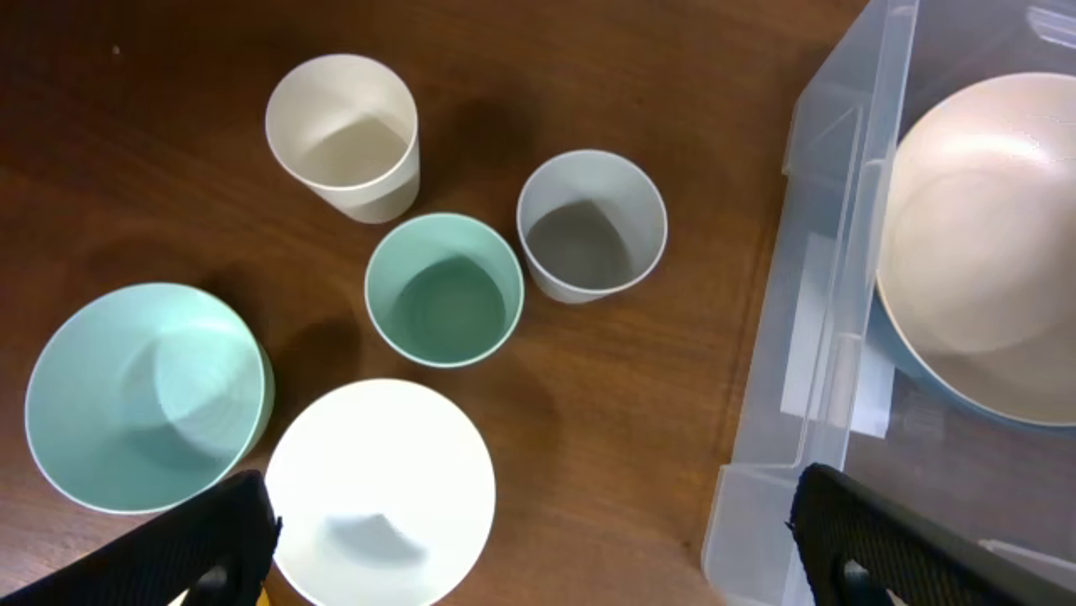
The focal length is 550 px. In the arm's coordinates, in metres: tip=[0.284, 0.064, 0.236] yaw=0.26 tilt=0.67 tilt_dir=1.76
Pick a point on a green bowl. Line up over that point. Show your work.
Green bowl: at (152, 379)
Where the gripper would land: (513, 444)
Error right in the picture ≈ -0.221 m
Error up in the picture ≈ 0.036 m
Picture right, in the arm's axes = (cos(yaw), sin(yaw)) = (cos(0.26), sin(0.26)) = (0.966, 0.257)
Picture up, in the arm's axes = (-sin(yaw), cos(yaw)) = (-0.257, 0.966)
Move = error right × picture right + error up × picture up = -0.221 × (0.966, 0.257) + 0.036 × (-0.257, 0.966) = (-0.223, -0.022) m
New position = tip + move = (0.284, 0.064) + (-0.223, -0.022) = (0.061, 0.042) m
Distance to move = √((-0.223)² + (-0.022)²) = 0.224 m
Already lined up (within 0.02 m)? 0.224 ≥ 0.02, so no
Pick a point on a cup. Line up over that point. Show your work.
Cup: at (592, 221)
Where the gripper would land: (513, 444)
Error right in the picture ≈ 0.048 m
Error up in the picture ≈ 0.140 m
Picture right, in the arm's axes = (cos(yaw), sin(yaw)) = (cos(0.26), sin(0.26)) = (0.966, 0.257)
Picture up, in the arm's axes = (-sin(yaw), cos(yaw)) = (-0.257, 0.966)
Move = error right × picture right + error up × picture up = 0.048 × (0.966, 0.257) + 0.140 × (-0.257, 0.966) = (0.010, 0.148) m
New position = tip + move = (0.284, 0.064) + (0.010, 0.148) = (0.294, 0.212) m
Distance to move = √(0.010² + 0.148²) = 0.148 m
Already lined up (within 0.02 m)? 0.148 ≥ 0.02, so no
